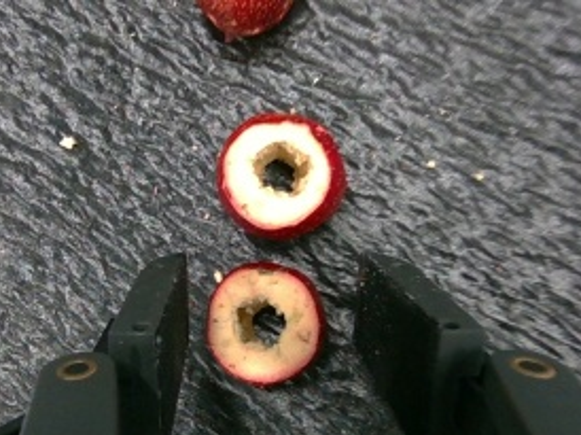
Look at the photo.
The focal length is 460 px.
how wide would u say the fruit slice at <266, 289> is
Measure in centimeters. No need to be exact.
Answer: 3
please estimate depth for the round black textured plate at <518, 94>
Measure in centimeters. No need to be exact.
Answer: 11
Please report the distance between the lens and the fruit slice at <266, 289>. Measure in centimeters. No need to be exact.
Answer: 11
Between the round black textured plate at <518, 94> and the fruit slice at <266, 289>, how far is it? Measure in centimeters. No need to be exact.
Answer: 8
